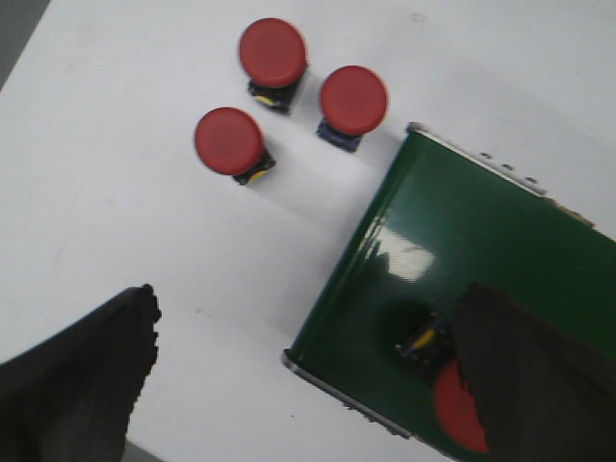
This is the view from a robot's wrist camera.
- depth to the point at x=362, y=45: 33.6 centimetres
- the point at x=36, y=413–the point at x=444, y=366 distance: 22.1 centimetres
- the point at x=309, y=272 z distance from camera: 33.4 centimetres
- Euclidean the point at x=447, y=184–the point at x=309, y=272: 12.0 centimetres
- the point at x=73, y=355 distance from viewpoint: 7.7 centimetres
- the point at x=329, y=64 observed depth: 33.6 centimetres
